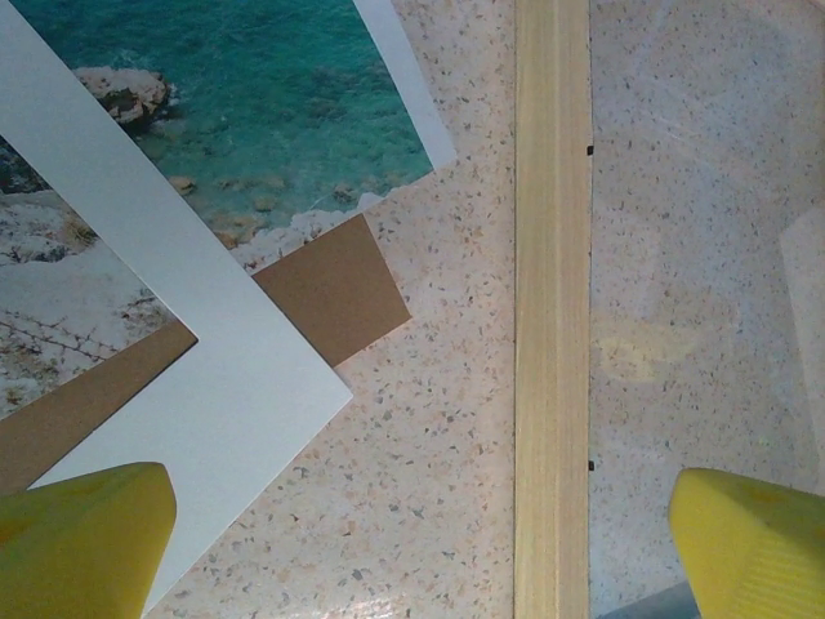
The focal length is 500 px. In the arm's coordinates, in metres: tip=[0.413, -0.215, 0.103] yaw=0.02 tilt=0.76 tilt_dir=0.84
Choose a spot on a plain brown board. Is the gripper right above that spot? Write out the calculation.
Plain brown board: pixel (333, 286)
Spot straight below the gripper: (276, 424)
Gap right in the image ≈ 0.020 m
Gap up in the image ≈ 0.047 m
Image right, in the arm's axes = (cos(yaw), sin(yaw)) = (cos(0.02), sin(0.02)) = (1.000, 0.020)
Image up, in the arm's axes = (-sin(yaw), cos(yaw)) = (-0.020, 1.000)
Move = gap right × image right + gap up × image up = 0.020 × (1.000, 0.020) + 0.047 × (-0.020, 1.000) = (0.019, 0.047) m
Target = tip + move = (0.413, -0.215) + (0.019, 0.047) = (0.432, -0.168) m
Distance to move = √(0.019² + 0.047²) = 0.051 m
Lined up (within 0.02 m)? 0.051 ≥ 0.02, so no
